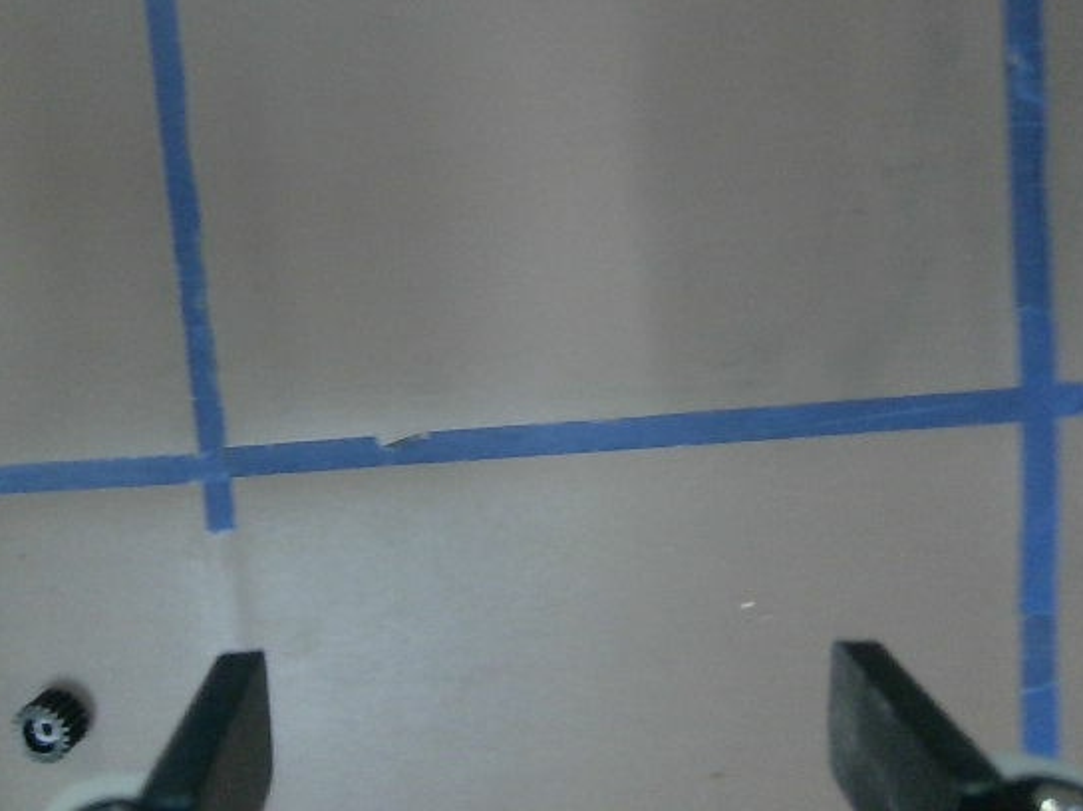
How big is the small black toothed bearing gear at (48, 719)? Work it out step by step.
Actual size ≈ 2.2 cm
Edges: (32, 699), (71, 748)
Size in pixels = √((71 − 32)² + (748 − 699)²) = 63 px
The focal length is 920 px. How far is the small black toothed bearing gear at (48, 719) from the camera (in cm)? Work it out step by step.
Distance = focal length × actual size ÷ size in pixels = 920 × 2.2 ÷ 63 = 32.1 cm
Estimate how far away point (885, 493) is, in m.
0.28
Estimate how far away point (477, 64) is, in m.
0.28
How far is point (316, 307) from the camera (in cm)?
30.1
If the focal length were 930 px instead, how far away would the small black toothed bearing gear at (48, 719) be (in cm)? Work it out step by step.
Distance = focal length × actual size ÷ size in pixels = 930 × 2.2 ÷ 63 = 32.5 cm
